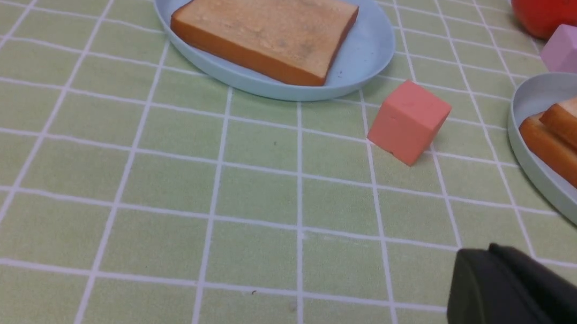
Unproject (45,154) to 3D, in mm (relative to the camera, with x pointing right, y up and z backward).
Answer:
(-130, 4, -263)

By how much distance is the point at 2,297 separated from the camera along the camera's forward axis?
205 mm

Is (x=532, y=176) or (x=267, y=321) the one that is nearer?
(x=267, y=321)

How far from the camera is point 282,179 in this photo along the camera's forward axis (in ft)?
0.957

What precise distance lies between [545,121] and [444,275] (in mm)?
153

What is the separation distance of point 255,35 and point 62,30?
13.3 centimetres

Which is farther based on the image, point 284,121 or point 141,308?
point 284,121

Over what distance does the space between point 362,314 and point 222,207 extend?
0.305 feet

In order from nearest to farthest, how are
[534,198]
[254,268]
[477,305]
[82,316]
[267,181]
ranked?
[477,305], [82,316], [254,268], [267,181], [534,198]

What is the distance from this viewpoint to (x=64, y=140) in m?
0.273

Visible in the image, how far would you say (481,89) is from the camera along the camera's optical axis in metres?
0.426

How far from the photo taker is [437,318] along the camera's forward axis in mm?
248

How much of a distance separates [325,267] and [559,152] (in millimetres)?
208

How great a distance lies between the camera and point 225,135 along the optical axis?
307 mm

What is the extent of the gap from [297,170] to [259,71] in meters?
0.092

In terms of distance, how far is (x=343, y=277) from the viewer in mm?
252

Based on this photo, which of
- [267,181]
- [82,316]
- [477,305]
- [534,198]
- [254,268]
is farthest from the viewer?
[534,198]

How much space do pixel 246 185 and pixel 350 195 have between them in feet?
0.212

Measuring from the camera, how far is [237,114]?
0.323 m

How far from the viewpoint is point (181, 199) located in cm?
26.3

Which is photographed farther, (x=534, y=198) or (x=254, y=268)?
(x=534, y=198)

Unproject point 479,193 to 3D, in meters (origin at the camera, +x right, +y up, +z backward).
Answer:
(0.129, -0.022, -0.325)

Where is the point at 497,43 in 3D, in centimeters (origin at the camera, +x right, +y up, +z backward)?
(21.6, 12.3, -49.8)
